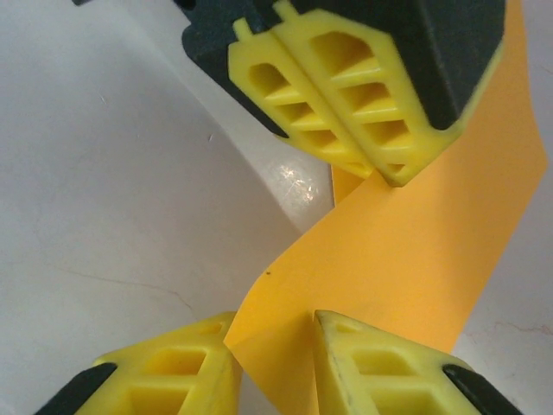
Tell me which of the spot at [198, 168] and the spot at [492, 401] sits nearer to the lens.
the spot at [492, 401]
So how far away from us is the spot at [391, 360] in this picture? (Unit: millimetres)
71 mm
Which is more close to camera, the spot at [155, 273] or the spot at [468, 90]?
the spot at [468, 90]
